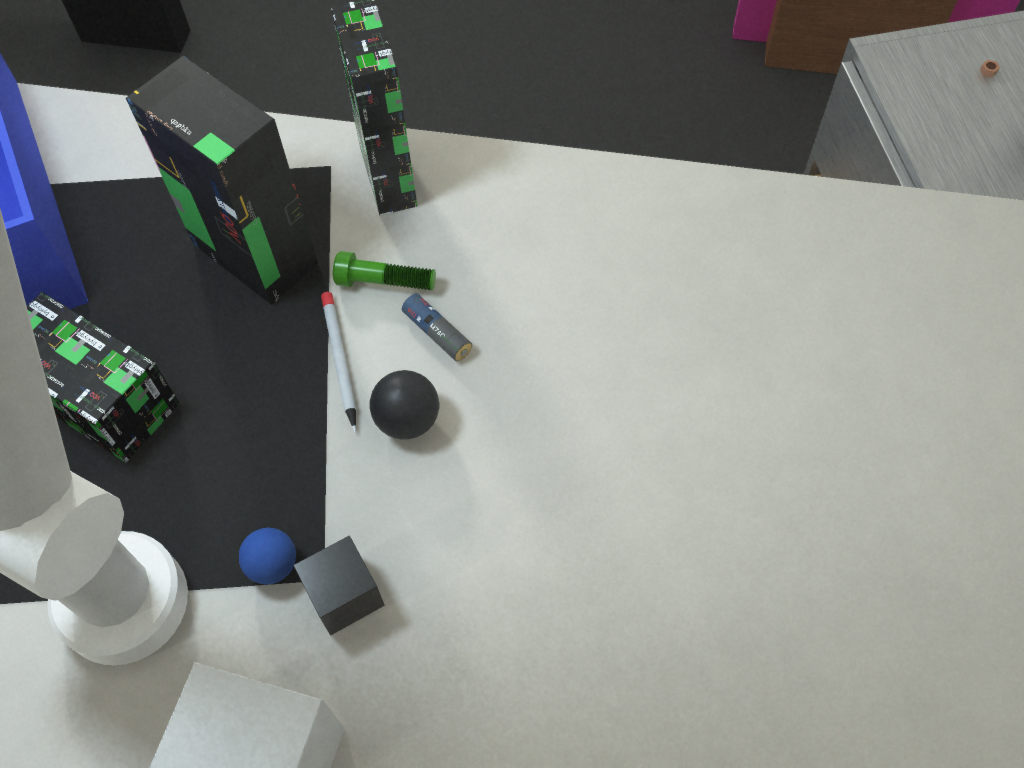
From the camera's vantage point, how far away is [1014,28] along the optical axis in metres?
1.18

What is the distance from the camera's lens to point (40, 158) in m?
1.03

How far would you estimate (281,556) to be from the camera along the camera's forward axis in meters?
0.80

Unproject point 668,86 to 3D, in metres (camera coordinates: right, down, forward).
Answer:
(0.336, -0.638, 2.275)

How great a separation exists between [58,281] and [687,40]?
5.763 feet

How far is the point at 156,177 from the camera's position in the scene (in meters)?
1.02

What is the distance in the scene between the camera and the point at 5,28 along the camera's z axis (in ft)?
7.86

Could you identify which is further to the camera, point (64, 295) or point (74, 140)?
point (74, 140)

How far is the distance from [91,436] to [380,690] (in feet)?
1.05

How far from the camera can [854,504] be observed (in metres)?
0.85

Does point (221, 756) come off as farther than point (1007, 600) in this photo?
No

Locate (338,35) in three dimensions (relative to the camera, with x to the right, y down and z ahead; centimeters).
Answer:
(-14.4, -28.9, 87.9)

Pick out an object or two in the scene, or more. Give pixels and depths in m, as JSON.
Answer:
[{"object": "ball", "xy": [404, 404], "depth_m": 0.838}, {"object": "cube", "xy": [339, 585], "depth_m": 0.774}]

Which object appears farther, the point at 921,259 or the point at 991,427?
the point at 921,259

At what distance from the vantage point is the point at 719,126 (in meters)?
2.22

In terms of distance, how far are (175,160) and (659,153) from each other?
1.49 m

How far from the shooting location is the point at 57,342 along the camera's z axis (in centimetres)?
84.7

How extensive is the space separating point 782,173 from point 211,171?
1.743ft
